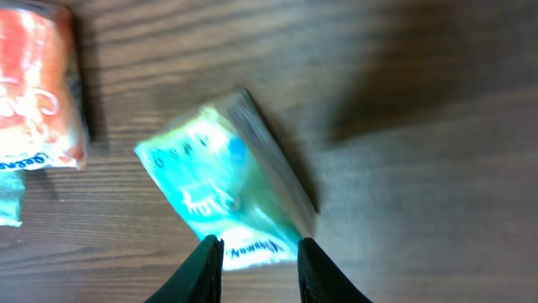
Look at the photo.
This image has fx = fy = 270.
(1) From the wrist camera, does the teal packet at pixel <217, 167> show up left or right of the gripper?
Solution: left
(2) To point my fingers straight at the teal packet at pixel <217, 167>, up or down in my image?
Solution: up
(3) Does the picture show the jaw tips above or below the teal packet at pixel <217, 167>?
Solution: below
